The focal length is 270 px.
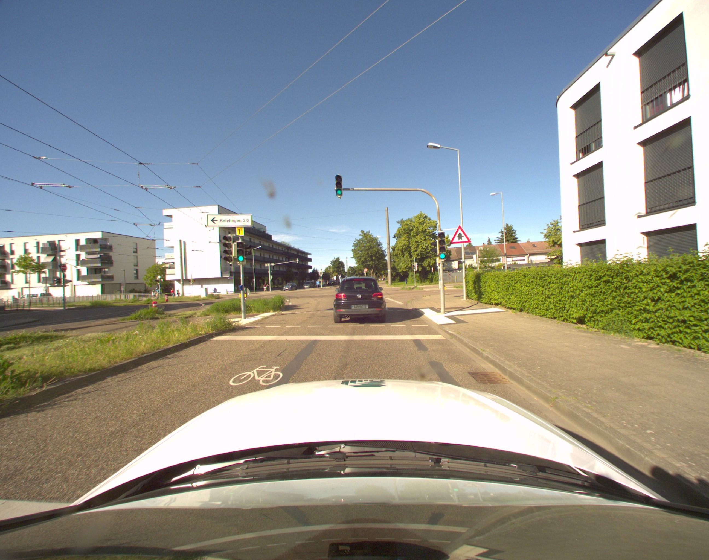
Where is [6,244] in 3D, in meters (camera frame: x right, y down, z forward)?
(-71.33, -6.80, 53.55)

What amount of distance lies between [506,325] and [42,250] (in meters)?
79.5

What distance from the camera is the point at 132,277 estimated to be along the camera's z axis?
5790 centimetres

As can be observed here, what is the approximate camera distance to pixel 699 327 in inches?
170

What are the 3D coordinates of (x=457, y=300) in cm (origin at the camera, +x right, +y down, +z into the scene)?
(540, 117, 1460)

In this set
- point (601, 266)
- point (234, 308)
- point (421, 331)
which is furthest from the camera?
point (234, 308)

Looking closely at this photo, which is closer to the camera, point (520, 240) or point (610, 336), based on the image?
point (610, 336)

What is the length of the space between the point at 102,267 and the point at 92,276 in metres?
2.22

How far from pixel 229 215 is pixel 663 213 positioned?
14542 mm

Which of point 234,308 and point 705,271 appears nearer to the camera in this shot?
point 705,271

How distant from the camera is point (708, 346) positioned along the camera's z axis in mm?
4259

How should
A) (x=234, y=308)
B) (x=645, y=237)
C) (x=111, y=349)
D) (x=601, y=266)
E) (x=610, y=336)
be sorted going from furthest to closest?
(x=234, y=308) → (x=645, y=237) → (x=601, y=266) → (x=610, y=336) → (x=111, y=349)

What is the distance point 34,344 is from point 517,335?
41.9 feet

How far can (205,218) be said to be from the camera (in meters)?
10.8

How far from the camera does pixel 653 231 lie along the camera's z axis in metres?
8.31

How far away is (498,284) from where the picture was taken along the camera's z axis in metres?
11.0

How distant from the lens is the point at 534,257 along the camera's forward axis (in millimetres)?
59031

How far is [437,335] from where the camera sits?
715 centimetres

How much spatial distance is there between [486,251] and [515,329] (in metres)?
50.3

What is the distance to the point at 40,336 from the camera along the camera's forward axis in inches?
324

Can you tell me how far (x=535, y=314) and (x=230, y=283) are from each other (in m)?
51.6

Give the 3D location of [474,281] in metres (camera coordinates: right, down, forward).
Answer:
(5.81, 0.17, 13.45)

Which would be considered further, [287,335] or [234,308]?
[234,308]
